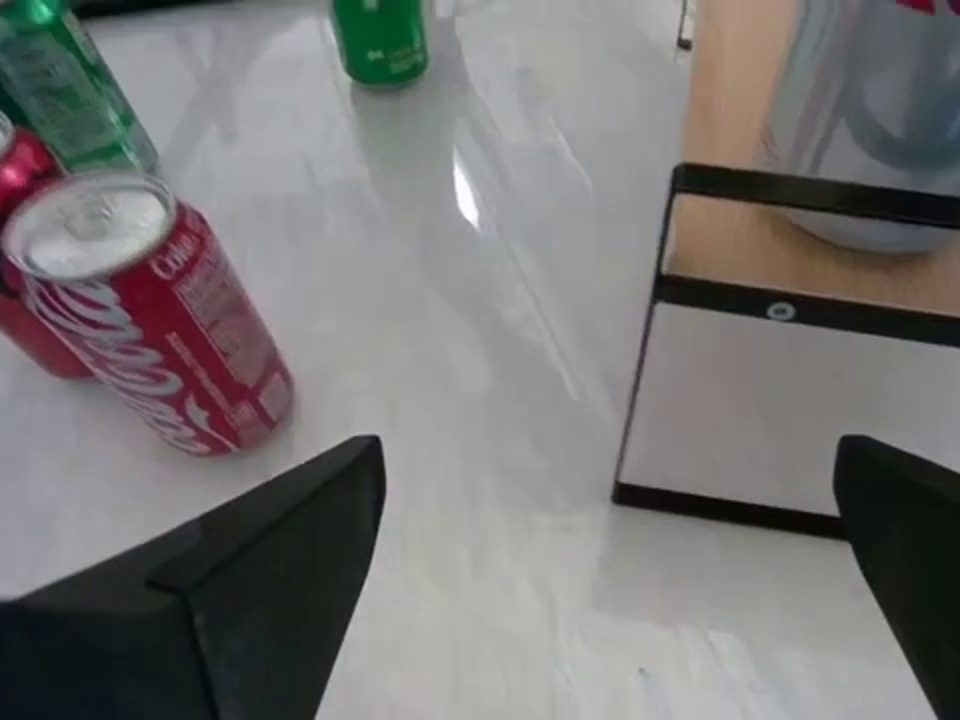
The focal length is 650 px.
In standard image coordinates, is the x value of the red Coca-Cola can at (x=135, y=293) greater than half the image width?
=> no
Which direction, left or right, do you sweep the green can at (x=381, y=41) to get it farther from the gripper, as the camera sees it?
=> left
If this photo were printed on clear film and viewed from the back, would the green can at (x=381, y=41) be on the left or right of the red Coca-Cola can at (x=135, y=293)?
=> left
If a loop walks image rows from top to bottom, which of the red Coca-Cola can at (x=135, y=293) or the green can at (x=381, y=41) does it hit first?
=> the green can
